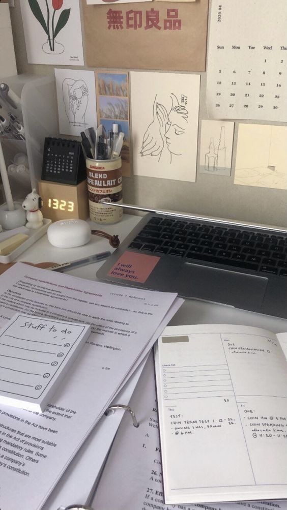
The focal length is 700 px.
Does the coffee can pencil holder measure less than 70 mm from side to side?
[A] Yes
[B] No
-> [A] Yes
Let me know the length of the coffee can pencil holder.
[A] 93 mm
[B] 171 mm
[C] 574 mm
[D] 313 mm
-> [A] 93 mm
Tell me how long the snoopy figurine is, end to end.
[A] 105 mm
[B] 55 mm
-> [B] 55 mm
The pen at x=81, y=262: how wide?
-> 10 mm
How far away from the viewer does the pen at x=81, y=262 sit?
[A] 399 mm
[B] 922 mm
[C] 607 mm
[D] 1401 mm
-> [B] 922 mm
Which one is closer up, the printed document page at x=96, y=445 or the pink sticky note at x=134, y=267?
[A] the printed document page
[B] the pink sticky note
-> [A] the printed document page
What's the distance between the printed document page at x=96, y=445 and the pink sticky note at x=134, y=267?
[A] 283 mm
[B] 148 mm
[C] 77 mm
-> [A] 283 mm
